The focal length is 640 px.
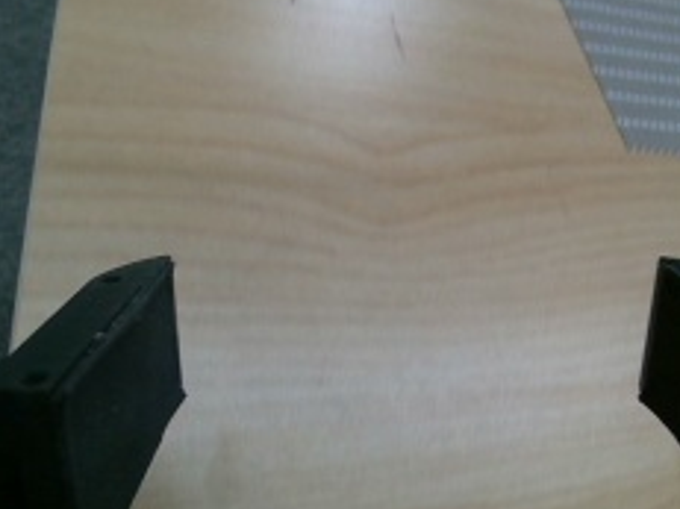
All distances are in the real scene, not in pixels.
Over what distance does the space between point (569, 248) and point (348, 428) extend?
90 millimetres

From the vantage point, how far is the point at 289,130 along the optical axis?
0.185 metres

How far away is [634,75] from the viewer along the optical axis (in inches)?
9.60

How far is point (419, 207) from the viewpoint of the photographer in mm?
183

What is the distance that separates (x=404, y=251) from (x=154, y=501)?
0.087m

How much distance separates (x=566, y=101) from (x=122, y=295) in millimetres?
187

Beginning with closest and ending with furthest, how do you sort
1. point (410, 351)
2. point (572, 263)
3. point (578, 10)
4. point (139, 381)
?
point (139, 381) → point (410, 351) → point (572, 263) → point (578, 10)

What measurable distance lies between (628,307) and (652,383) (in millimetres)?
95

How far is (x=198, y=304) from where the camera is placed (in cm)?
15.1

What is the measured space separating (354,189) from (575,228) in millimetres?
71

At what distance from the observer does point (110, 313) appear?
0.262ft

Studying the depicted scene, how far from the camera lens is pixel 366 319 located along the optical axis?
0.526ft

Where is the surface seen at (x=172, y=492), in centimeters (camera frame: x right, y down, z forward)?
(-3.4, 4.8, 12.9)

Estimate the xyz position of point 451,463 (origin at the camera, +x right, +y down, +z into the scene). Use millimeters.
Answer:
(26, 48, 147)

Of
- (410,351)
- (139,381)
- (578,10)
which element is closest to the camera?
(139,381)

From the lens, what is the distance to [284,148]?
0.181m

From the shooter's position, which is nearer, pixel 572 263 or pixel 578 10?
pixel 572 263

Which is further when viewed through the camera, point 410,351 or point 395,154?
point 395,154

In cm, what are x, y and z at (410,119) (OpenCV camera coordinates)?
(2.2, -4.2, 20.0)

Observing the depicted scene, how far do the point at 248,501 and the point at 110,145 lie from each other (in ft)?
0.314

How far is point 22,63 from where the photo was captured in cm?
94.0

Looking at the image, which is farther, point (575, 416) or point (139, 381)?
point (575, 416)

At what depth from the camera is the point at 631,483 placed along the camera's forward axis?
156mm
